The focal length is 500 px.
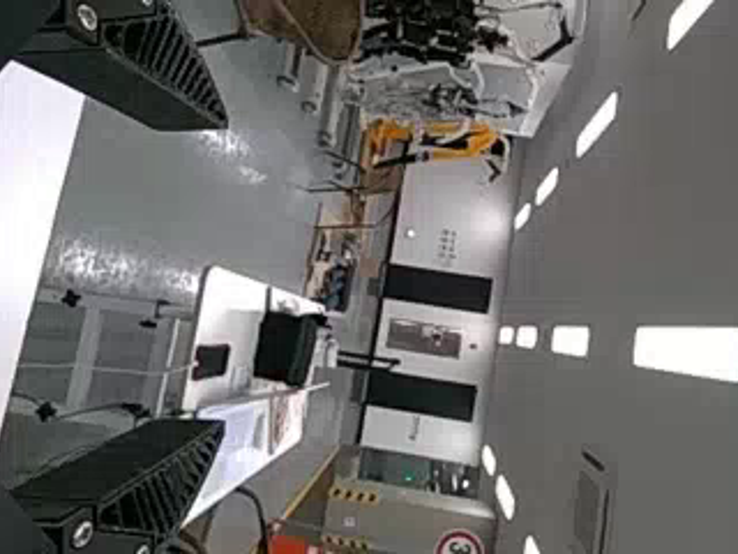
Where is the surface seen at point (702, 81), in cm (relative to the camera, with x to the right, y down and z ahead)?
(213.5, -125.4, 300.1)

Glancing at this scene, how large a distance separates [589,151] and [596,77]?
0.886 meters

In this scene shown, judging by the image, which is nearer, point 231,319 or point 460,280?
point 231,319

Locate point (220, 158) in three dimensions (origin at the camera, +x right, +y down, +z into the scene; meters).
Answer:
(-0.770, -0.623, 2.677)

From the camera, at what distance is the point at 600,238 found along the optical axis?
14.661 ft

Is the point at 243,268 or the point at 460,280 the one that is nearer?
the point at 243,268

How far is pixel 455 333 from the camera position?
354.96 inches

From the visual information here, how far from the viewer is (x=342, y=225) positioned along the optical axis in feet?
17.915

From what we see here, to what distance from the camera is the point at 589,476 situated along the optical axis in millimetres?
3868

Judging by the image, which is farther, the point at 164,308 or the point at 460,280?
the point at 460,280

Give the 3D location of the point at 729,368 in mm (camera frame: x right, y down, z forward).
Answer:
(1784, 452, 2311)

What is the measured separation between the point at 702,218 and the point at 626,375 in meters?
1.289

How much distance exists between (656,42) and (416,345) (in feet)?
20.651

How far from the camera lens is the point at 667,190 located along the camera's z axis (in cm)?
326.2

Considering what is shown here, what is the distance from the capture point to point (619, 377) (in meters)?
3.607

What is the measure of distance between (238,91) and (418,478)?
804.8 centimetres

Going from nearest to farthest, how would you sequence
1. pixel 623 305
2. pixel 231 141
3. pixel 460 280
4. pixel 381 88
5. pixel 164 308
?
pixel 164 308 → pixel 231 141 → pixel 623 305 → pixel 381 88 → pixel 460 280

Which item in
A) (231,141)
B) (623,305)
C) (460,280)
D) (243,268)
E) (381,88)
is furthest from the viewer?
(460,280)

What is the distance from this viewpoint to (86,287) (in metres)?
1.815

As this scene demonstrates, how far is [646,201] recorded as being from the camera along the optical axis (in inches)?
140.53

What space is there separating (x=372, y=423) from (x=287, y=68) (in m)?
7.199

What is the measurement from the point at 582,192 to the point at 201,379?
4.994 metres

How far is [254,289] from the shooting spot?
1.424m
